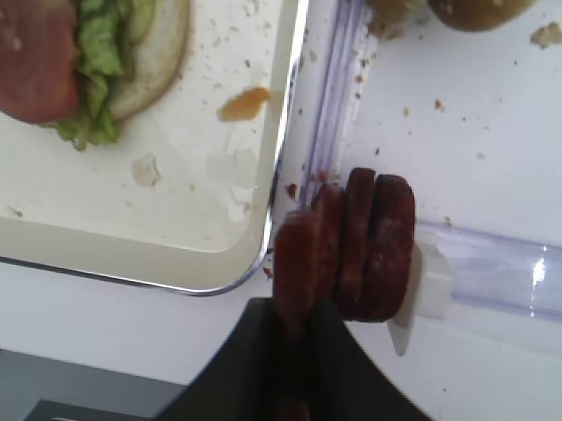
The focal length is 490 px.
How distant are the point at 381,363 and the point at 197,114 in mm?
144

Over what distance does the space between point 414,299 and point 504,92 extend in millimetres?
95

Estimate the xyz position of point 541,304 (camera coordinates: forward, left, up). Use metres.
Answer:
(0.221, -0.118, -0.043)

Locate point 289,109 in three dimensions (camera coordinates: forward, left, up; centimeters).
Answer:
(18.4, -0.3, 3.8)

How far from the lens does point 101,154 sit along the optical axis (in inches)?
8.46

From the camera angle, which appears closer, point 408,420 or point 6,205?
point 408,420

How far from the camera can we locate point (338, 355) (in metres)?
0.090

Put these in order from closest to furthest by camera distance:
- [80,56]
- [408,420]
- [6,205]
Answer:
[408,420] → [80,56] → [6,205]

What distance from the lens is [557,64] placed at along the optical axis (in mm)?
194

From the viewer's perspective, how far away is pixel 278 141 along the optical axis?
7.37 inches

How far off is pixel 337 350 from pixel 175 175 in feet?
0.468

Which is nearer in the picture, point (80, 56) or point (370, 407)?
point (370, 407)

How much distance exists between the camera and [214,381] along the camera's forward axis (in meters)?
0.082

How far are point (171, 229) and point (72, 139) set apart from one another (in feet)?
0.184

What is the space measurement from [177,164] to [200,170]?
0.010m

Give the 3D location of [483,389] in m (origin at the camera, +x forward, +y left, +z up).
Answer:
(0.235, -0.097, -0.086)

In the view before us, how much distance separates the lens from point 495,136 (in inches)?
8.01

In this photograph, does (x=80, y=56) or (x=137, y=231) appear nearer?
(x=80, y=56)

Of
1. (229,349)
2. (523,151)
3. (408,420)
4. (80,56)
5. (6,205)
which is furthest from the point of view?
(6,205)

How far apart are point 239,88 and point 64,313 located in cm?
13.7

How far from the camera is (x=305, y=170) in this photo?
213 mm

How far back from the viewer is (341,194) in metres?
0.170

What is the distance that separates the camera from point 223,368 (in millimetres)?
86
